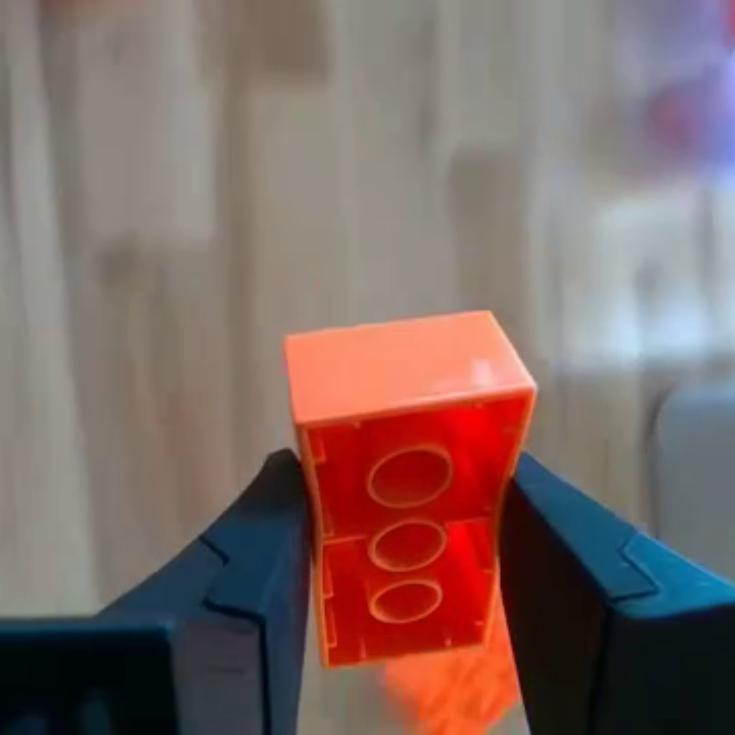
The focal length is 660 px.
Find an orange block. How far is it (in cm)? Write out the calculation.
Location: (409, 388)
Endpoints: (312, 500), (509, 477)
Size in the image = sqrt((509 - 312)^2 + (500 - 477)^2) = 198 px
Real size ≈ 2.7 cm
Depth = focal length * real size / size in the image = 660 * 2.7 / 198 = 9.0 cm
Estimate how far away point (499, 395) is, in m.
0.081
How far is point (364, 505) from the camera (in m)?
0.090
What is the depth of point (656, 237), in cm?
28.8
